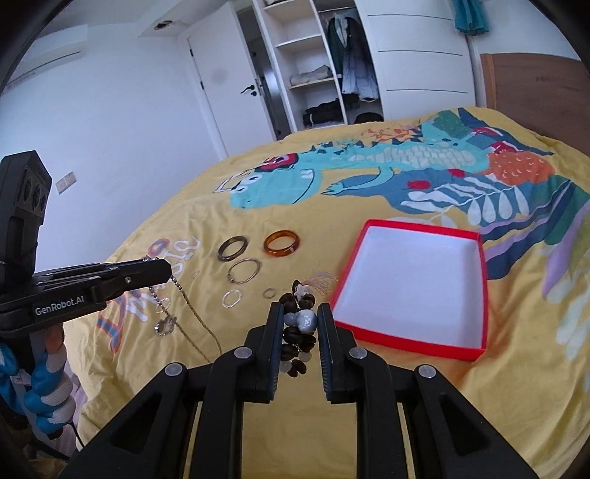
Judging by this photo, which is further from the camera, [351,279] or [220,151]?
[220,151]

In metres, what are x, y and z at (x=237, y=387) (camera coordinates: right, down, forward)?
(-0.020, 0.044, 0.062)

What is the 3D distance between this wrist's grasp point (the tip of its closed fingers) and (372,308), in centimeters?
20.2

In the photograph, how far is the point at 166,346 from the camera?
32.3 centimetres

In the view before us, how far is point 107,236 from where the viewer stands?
123.6 centimetres

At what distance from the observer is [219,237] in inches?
22.17

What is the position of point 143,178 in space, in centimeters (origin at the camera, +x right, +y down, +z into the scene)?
(-133.3, -62.4, 152.3)

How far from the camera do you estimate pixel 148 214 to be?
1609mm

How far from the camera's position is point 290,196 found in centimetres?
62.5

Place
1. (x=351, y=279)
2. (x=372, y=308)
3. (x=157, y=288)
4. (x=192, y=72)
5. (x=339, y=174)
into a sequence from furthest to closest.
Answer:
(x=192, y=72) → (x=339, y=174) → (x=157, y=288) → (x=351, y=279) → (x=372, y=308)

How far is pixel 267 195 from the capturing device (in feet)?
2.197

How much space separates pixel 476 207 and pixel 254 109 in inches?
77.34

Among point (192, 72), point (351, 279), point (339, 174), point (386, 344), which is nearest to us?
point (386, 344)

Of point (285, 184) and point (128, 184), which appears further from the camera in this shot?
point (128, 184)

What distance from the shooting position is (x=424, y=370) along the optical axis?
2.57 inches

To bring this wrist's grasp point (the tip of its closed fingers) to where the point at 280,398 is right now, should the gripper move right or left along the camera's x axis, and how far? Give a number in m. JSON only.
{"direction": "left", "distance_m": 0.024}

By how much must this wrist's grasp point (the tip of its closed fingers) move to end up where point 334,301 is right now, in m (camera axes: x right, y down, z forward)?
(0.044, 0.029, 0.163)

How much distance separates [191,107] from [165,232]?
2075 millimetres

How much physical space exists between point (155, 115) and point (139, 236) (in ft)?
5.145

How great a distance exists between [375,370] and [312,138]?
1.176 meters

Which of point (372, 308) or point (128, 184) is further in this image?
point (128, 184)

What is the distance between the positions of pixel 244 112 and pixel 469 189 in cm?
203.7

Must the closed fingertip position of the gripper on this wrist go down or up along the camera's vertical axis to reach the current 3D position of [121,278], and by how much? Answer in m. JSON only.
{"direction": "up", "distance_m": 0.019}

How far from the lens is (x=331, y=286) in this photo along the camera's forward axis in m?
0.347

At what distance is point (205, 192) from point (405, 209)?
0.788 m

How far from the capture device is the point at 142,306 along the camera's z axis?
409 millimetres

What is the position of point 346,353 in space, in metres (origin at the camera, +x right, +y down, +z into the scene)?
(0.017, 0.039, 0.079)
